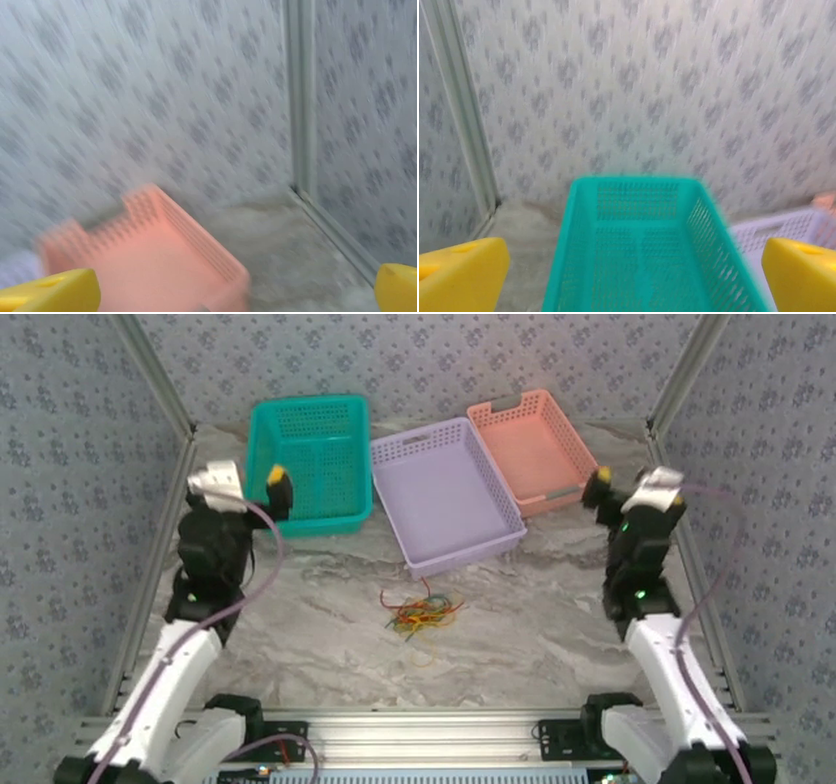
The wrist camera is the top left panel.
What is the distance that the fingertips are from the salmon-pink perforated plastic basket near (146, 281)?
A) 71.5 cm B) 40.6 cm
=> B
